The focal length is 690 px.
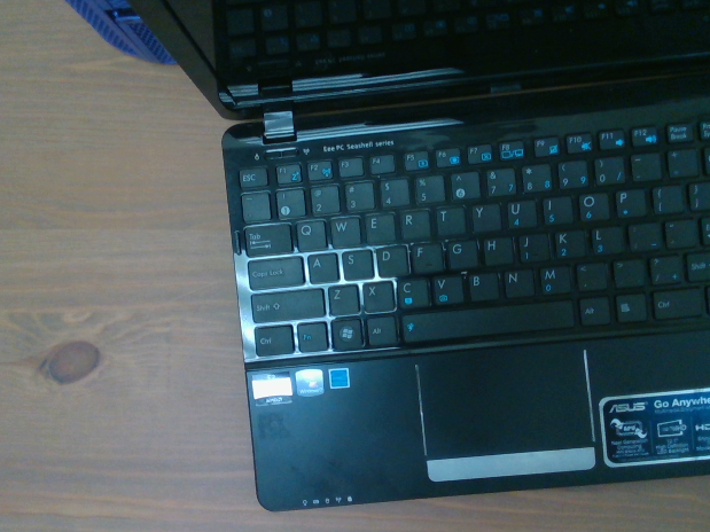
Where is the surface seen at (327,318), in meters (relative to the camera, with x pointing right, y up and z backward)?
(-0.013, -0.024, -0.317)

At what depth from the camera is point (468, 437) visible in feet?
1.02

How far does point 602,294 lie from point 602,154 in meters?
0.06

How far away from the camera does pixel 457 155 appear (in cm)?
31.9

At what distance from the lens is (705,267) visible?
1.021 ft

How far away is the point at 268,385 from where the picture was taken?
1.041 ft

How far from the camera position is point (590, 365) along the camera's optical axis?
311 mm

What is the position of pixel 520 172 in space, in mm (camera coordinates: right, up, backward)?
(75, 43, -317)

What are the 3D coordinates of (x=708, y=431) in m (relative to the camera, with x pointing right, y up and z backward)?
(0.155, -0.073, -0.308)

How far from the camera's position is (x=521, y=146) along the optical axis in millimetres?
318

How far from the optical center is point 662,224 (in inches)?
12.34

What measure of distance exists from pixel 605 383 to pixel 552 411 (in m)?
0.03

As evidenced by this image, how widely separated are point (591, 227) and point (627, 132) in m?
0.05

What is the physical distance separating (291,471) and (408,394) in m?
0.06

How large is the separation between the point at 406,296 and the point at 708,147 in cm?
15.1

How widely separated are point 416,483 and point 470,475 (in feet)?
0.08

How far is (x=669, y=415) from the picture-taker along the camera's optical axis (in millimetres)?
309

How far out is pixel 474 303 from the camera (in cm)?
31.4
